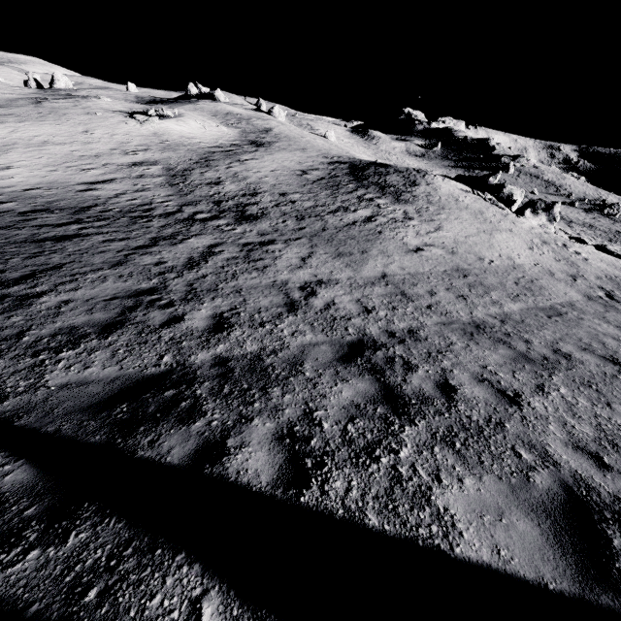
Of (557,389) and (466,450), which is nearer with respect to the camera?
(466,450)

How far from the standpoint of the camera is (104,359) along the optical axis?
18.0 ft

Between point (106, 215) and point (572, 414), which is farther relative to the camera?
point (106, 215)

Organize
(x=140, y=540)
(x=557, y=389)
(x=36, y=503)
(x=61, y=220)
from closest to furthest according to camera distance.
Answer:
1. (x=140, y=540)
2. (x=36, y=503)
3. (x=557, y=389)
4. (x=61, y=220)

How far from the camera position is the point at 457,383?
18.9ft

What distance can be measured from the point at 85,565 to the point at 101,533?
0.85ft

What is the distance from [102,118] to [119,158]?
441 inches

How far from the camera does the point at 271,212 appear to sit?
18844 mm

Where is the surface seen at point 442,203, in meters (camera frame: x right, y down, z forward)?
(10.42, -8.43, 24.42)

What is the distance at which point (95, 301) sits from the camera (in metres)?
7.53

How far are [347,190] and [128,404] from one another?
23625 mm

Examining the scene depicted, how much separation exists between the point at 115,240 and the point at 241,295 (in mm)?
6927

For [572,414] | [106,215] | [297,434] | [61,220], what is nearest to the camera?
[297,434]

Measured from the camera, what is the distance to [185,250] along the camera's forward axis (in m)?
11.6

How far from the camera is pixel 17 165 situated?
67.2ft

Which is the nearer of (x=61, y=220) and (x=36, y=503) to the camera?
(x=36, y=503)

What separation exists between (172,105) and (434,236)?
61394 mm

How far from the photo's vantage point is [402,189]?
2609 cm

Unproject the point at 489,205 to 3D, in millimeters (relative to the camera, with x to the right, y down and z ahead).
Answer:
(15054, -8853, 26109)

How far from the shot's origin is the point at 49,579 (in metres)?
2.34

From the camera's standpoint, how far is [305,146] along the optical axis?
1738 inches

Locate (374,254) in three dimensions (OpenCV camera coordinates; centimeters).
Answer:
(280, -246, 1366)

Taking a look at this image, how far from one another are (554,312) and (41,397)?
1362 cm
